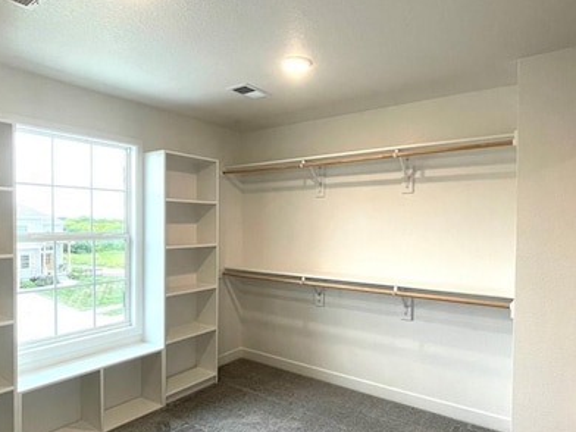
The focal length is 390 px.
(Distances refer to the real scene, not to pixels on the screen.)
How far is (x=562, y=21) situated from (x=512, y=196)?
1208 mm

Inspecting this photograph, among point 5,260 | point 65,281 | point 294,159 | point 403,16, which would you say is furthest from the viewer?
point 294,159

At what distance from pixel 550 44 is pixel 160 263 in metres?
2.98

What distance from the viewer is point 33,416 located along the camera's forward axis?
8.60ft

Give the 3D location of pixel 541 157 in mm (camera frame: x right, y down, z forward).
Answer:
(1445, -326, 2207)

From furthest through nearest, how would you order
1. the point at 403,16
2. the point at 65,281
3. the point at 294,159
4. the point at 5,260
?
the point at 294,159, the point at 65,281, the point at 5,260, the point at 403,16

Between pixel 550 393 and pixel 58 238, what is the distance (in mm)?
3311

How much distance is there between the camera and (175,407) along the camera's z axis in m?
3.09

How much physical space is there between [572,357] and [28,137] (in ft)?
11.9

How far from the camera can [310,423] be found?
2821mm

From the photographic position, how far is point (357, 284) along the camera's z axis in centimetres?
326

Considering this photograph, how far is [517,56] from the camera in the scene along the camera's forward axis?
7.44ft

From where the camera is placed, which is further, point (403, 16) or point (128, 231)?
point (128, 231)

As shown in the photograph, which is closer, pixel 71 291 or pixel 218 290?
pixel 71 291

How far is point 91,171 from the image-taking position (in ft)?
10.1

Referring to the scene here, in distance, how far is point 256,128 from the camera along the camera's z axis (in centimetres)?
415

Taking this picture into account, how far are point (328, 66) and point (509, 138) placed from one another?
1274 millimetres

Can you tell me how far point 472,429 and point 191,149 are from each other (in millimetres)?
3289

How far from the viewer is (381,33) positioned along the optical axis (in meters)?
2.04

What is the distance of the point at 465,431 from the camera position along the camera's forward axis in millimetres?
2712

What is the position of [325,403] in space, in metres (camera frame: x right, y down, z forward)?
(0.31, 1.55, 3.16)

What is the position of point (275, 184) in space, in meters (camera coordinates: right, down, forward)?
(-0.12, -0.32, 4.03)

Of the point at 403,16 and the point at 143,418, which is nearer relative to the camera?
the point at 403,16
